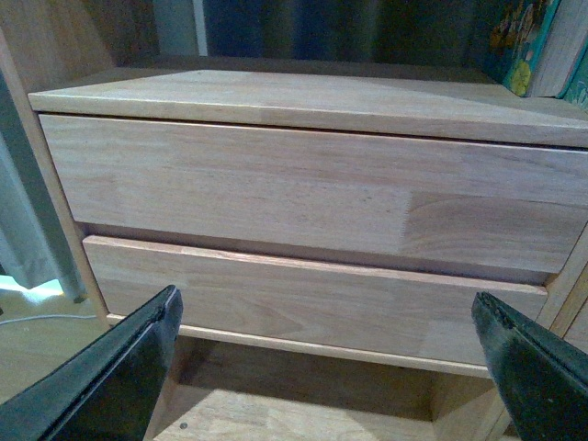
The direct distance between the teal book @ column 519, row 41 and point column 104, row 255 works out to 22.0 inches.
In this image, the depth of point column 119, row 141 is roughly 14.7 inches.
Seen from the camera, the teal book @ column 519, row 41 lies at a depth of 16.2 inches.
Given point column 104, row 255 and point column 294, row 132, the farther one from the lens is point column 104, row 255.
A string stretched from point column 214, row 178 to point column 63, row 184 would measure 7.3 inches.
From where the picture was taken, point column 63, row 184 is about 16.3 inches away.
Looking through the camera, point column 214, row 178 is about 14.9 inches away.
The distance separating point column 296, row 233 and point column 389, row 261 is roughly 4.3 inches.
